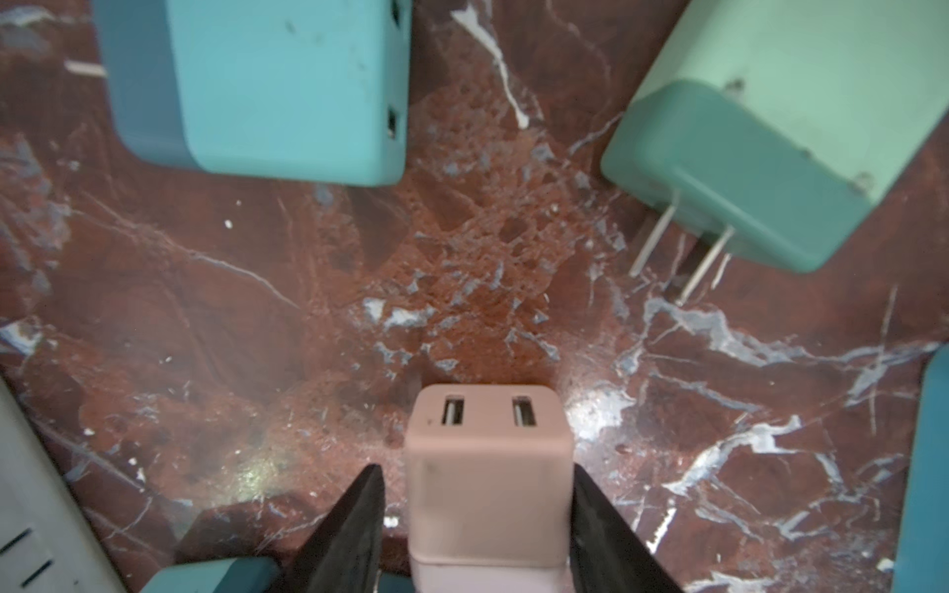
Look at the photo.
In this image, the teal plug at <789, 104> sits on the gripper's right.
Measured in the wrist cam image, the teal plug at <789, 104>'s vertical distance from the end effector's aim line is 89 mm up.
